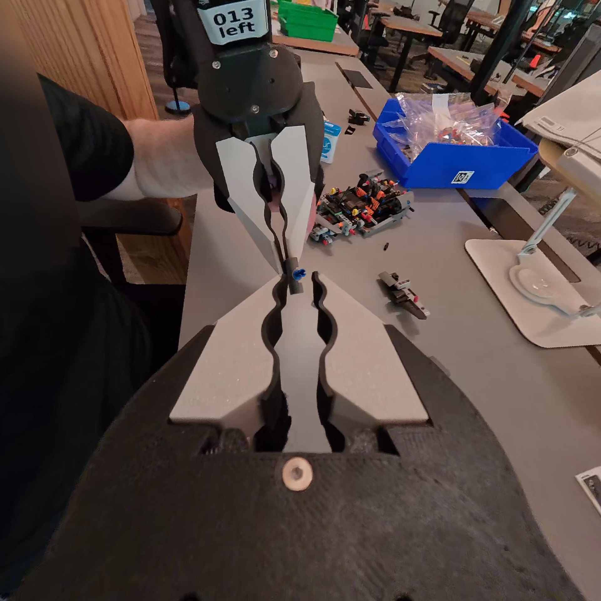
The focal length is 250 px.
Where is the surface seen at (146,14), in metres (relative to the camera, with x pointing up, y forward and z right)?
(4.888, 4.315, -2.638)

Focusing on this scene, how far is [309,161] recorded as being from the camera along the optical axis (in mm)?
171

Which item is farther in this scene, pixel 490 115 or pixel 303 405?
pixel 490 115

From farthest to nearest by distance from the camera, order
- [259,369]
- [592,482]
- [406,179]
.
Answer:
[406,179]
[592,482]
[259,369]

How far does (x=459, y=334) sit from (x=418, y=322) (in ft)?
0.198

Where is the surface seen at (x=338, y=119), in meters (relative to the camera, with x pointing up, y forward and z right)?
(0.663, 0.924, 0.138)

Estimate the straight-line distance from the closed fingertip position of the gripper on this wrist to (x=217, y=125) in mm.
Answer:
123

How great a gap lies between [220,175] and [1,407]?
23.3 centimetres

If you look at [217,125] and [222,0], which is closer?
[222,0]

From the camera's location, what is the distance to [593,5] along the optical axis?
14.092 feet

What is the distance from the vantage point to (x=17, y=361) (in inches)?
7.71

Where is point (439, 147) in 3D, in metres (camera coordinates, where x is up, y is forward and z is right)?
(0.299, 0.491, 0.271)

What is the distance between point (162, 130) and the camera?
31.4 centimetres

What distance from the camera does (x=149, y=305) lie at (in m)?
0.452

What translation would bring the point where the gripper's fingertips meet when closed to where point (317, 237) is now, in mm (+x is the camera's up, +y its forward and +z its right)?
(89, 265, 28)

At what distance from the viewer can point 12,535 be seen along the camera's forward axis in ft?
0.679

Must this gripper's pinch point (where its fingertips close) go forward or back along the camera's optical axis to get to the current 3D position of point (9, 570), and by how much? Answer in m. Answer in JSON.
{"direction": "forward", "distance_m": 0.067}

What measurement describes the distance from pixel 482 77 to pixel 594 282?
2.615 feet

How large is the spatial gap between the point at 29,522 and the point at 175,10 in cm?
142.3

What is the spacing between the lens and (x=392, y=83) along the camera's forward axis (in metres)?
3.505

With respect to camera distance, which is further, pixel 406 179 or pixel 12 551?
pixel 406 179

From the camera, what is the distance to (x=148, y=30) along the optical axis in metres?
3.820

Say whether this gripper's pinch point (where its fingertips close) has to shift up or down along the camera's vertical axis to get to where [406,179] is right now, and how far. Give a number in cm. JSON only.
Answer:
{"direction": "up", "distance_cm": 25.0}

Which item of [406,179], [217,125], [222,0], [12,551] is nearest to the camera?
[222,0]

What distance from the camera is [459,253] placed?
18.41 inches

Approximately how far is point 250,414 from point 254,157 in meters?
0.165

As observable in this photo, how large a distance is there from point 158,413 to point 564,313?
581 mm
